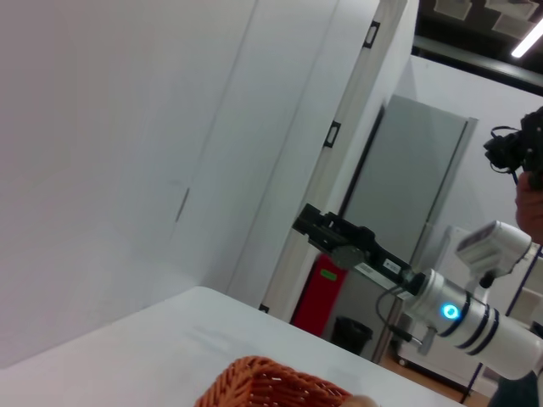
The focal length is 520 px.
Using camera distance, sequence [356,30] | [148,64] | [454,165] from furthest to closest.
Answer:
[454,165]
[356,30]
[148,64]

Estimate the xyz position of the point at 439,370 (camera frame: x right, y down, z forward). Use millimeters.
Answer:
(849, 809, 2560)

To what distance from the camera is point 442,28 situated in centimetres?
318.0

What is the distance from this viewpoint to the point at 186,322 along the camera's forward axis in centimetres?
76.7

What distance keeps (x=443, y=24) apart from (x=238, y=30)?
9.331ft

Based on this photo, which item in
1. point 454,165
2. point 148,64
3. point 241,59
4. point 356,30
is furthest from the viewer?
point 454,165

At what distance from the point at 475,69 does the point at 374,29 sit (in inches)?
79.35

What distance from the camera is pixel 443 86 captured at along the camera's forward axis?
268.2 centimetres

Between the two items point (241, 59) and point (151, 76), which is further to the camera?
point (241, 59)

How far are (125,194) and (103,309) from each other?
155mm

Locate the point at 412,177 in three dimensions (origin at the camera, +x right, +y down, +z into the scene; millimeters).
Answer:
(698, -134, 2467)

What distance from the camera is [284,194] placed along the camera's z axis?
127.5 cm

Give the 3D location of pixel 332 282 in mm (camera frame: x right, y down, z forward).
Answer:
(283, 330, 2211)

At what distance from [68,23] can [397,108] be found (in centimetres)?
222.4

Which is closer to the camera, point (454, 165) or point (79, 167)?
point (79, 167)

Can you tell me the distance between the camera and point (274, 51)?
2.686 feet

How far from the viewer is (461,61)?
3.25 meters

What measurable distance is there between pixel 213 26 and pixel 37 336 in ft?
1.24

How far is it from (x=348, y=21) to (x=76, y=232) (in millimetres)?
875

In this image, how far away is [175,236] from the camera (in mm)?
743

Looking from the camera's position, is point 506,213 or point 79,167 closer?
point 79,167

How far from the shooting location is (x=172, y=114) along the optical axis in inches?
23.04

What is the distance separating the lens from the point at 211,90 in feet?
2.13
